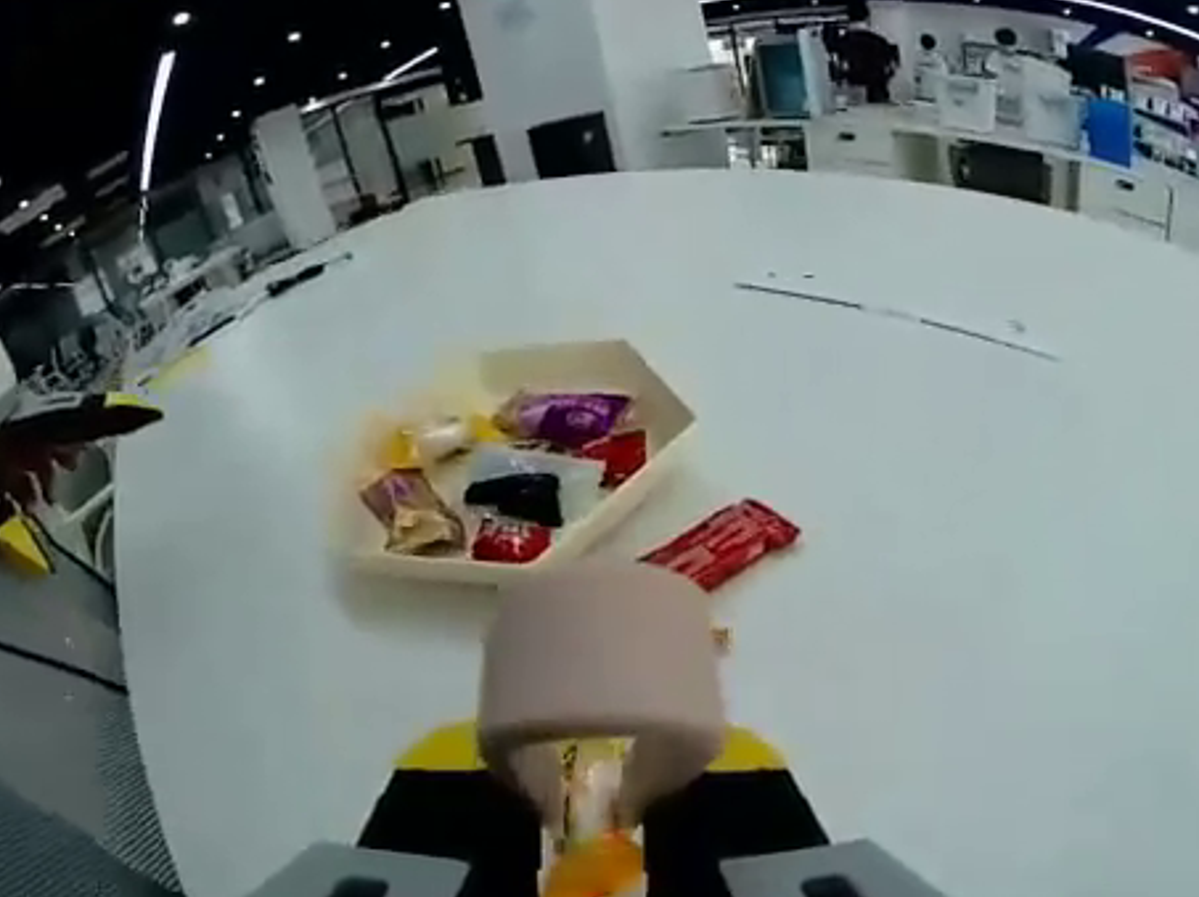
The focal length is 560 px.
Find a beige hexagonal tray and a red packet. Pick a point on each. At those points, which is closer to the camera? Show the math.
Beige hexagonal tray: at (655, 377), depth ≈ 31.7 cm
Red packet: at (721, 541), depth ≈ 23.9 cm
Compare the depths: 23.9 < 31.7
Closer to the camera: red packet
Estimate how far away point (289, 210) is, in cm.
521.4
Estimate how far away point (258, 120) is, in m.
4.51
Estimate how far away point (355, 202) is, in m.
5.71
